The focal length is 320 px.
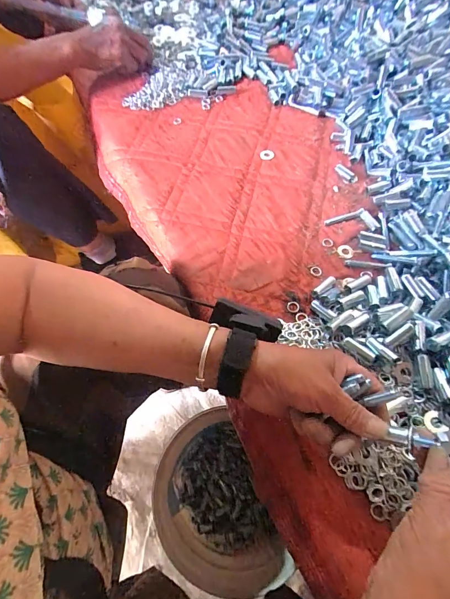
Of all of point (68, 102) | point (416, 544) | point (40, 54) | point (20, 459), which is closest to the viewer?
point (416, 544)

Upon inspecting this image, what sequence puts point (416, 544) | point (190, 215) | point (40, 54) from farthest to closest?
point (40, 54)
point (190, 215)
point (416, 544)

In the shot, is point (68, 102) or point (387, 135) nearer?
point (387, 135)

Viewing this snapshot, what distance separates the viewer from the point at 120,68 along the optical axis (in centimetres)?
58.6

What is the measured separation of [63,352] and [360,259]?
14.47 inches

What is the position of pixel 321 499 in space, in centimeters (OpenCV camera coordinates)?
(8.9, 18.5, 30.2)

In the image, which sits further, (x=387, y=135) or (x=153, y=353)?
(x=387, y=135)

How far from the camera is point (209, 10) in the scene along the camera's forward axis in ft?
2.147

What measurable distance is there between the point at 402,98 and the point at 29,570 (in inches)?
28.84

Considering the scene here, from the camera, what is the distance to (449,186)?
431 millimetres

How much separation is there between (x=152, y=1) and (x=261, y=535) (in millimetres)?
1110

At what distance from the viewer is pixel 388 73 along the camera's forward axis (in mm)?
527

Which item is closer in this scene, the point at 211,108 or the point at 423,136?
the point at 423,136

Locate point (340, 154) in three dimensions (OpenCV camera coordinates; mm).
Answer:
(180, -228, 508)

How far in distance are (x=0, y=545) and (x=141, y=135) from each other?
54.4cm

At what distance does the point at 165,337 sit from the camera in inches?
11.46

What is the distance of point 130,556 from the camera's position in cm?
65.6

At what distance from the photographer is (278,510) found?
31.9 centimetres

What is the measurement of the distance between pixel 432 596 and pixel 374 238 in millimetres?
354

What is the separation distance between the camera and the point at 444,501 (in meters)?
0.218

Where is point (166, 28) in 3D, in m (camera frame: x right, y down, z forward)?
(-0.120, -0.553, 0.647)

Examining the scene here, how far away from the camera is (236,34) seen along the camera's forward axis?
2.064ft

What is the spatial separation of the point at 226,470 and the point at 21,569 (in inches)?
17.85
